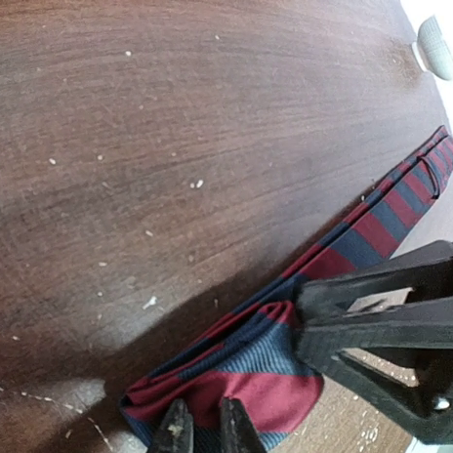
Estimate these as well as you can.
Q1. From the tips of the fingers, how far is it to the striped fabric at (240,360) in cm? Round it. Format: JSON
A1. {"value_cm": 2}

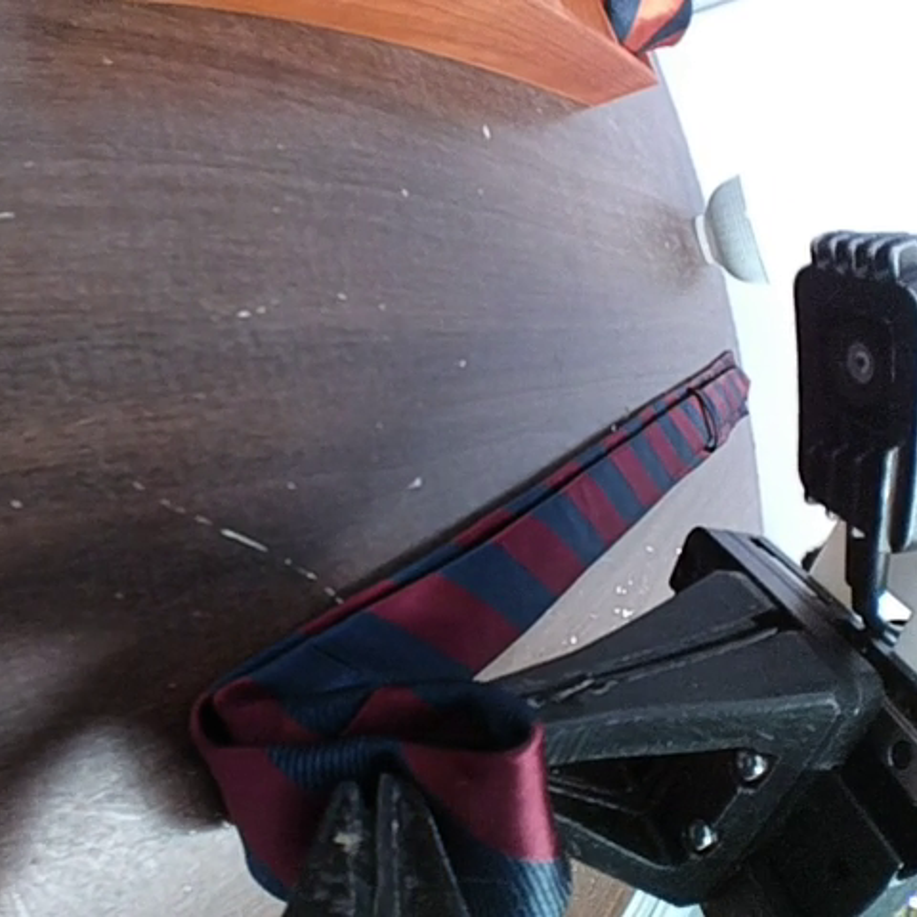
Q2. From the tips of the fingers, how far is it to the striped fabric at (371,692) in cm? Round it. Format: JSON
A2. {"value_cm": 2}

